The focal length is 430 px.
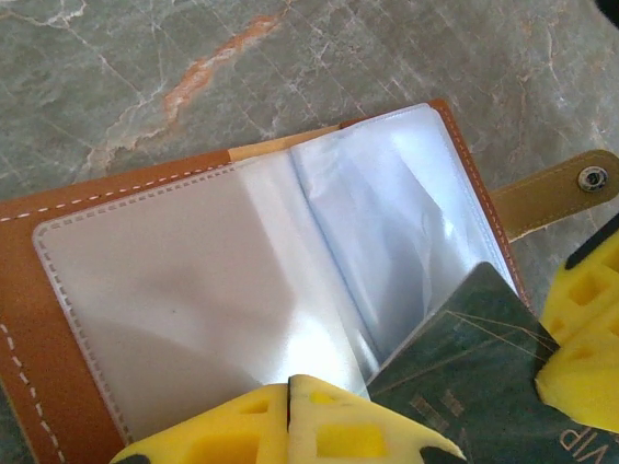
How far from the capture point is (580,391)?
0.114m

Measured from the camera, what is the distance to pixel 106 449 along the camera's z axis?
7.5 centimetres

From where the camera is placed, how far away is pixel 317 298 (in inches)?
4.30

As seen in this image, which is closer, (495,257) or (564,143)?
(495,257)

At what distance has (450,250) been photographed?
0.469ft

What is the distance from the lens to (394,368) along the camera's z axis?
109 mm

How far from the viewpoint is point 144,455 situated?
6.1 centimetres

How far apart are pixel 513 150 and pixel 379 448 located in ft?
0.571

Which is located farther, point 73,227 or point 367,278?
point 367,278

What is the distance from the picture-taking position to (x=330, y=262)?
0.115m

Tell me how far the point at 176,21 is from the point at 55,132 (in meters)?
0.047

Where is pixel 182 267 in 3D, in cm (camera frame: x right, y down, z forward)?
(-2.7, 0.8, 9.1)

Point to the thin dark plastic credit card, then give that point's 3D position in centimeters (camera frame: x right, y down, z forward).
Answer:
[471, 384], at (4.3, 4.1, 11.5)

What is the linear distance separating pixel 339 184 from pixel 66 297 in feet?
0.247

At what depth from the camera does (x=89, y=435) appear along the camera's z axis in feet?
0.244

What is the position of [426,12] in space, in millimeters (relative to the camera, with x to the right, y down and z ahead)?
(51, -97, 193)

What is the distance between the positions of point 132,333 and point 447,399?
0.081 m

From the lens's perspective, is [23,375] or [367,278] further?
[367,278]
